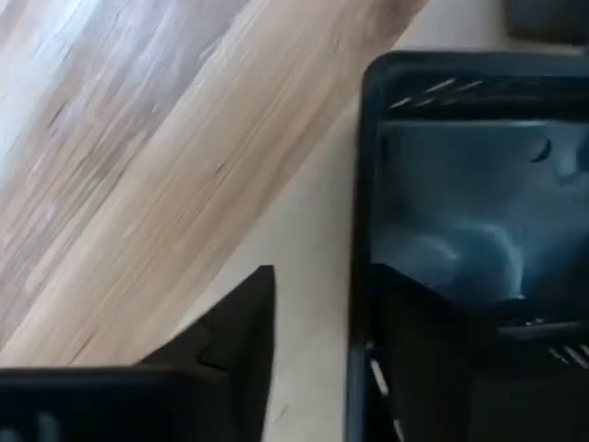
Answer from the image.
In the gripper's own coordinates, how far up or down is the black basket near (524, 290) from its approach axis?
Go 0.024 m down.

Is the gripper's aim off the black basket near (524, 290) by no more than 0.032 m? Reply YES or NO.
NO

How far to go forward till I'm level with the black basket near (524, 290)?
Around 0.037 m forward.

